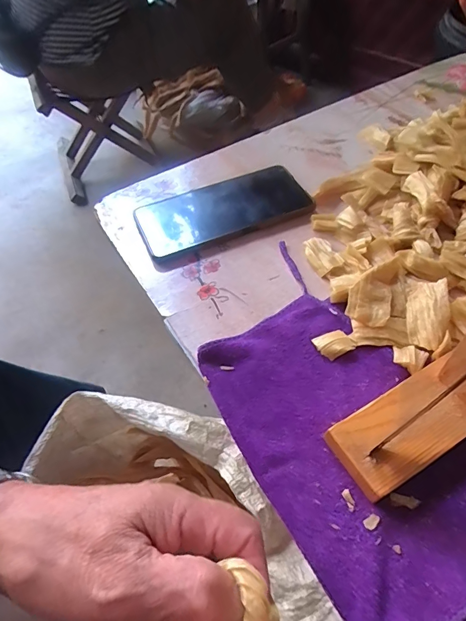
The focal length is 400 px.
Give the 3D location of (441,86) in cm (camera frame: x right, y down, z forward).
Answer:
(27.9, -29.9, 53.0)

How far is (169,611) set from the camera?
154 mm

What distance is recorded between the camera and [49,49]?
854mm

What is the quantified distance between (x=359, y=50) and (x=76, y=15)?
105.3 centimetres

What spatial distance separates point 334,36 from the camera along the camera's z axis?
4.630 ft

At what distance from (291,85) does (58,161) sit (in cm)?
87.1

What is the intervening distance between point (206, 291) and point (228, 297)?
0.020 metres

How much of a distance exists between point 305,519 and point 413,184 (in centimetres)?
30.9

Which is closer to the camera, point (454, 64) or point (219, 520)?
point (219, 520)

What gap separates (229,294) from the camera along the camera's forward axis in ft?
1.099

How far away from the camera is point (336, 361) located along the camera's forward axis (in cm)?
28.7

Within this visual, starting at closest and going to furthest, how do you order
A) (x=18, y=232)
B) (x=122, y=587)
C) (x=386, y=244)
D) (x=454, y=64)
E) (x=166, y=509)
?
1. (x=122, y=587)
2. (x=166, y=509)
3. (x=386, y=244)
4. (x=454, y=64)
5. (x=18, y=232)

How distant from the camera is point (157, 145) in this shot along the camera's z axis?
1.308m

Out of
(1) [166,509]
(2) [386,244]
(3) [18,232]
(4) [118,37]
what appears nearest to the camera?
(1) [166,509]

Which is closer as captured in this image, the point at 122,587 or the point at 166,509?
the point at 122,587

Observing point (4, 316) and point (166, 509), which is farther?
point (4, 316)

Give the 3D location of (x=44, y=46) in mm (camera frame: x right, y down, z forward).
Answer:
(-414, -579, 870)

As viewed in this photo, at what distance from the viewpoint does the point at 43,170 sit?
1321 mm

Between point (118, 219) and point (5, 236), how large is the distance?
2.912 ft

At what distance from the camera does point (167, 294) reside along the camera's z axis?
1.119 feet

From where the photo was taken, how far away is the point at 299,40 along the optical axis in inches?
57.20

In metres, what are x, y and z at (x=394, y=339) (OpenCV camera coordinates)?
(0.118, 0.021, 0.291)

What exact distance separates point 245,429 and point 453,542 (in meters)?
0.130
